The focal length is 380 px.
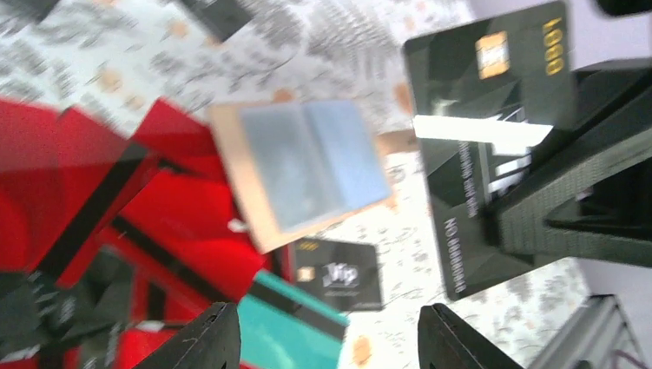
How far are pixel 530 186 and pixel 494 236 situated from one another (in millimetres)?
19

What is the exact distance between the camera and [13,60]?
196mm

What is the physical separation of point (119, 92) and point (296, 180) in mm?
126

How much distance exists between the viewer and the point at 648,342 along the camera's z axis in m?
0.595

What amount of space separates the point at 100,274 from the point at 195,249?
0.166ft

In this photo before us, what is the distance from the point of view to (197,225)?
226 mm

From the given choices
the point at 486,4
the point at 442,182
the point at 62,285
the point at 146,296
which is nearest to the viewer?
the point at 442,182

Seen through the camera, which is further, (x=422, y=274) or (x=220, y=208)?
(x=422, y=274)

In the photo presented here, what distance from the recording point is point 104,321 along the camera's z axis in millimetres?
180

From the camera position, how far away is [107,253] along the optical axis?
0.191 metres

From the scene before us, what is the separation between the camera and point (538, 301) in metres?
0.460

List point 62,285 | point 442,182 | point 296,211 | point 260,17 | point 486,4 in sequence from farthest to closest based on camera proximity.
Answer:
1. point 486,4
2. point 260,17
3. point 296,211
4. point 62,285
5. point 442,182

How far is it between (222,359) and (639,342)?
776 millimetres

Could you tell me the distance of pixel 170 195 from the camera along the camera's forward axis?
22.1 cm

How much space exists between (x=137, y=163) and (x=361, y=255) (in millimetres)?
177

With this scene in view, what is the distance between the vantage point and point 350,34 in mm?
400

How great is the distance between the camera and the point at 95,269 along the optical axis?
185 mm

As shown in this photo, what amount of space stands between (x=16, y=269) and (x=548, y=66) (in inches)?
8.85

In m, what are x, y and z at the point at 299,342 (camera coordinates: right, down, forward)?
(-0.018, 0.103, 0.243)

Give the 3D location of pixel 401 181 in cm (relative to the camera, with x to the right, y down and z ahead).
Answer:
(7.4, -0.3, 37.0)

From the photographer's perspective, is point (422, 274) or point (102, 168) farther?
point (422, 274)

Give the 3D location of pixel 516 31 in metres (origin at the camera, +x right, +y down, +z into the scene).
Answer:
(0.053, -0.043, 0.105)
